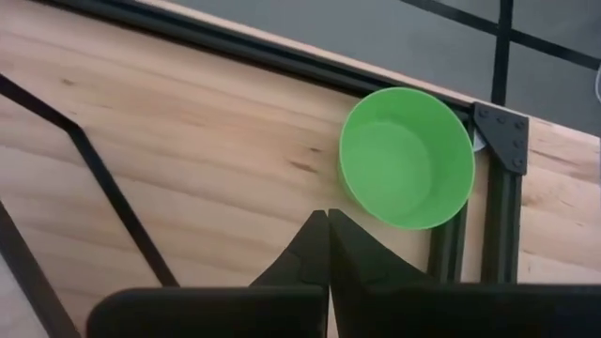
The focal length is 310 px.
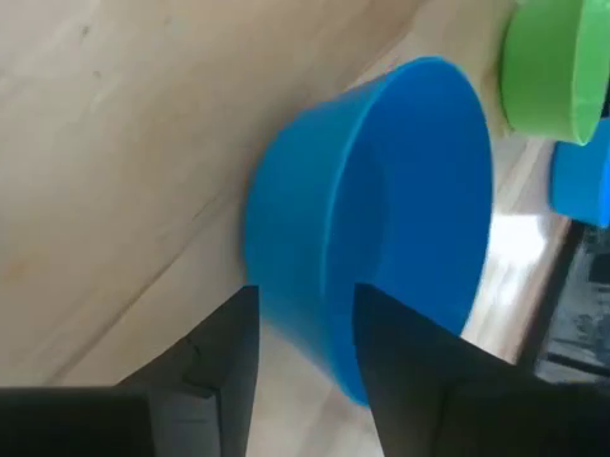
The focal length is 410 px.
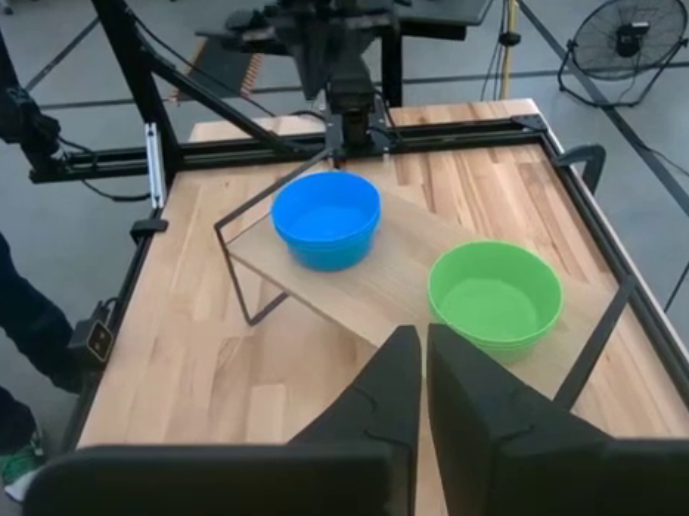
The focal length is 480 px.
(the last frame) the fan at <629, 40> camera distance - 96.6 inches
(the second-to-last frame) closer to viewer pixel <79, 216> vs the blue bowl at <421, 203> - pixel <79, 216>
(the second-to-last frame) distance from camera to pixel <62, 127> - 3.7 inches
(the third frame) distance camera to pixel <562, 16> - 141.4 inches
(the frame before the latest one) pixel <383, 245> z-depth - 8.0 inches
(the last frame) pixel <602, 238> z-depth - 28.2 inches
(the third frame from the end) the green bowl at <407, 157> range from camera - 11.4 inches
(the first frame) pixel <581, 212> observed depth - 12.3 inches
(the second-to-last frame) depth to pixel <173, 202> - 4.7 inches
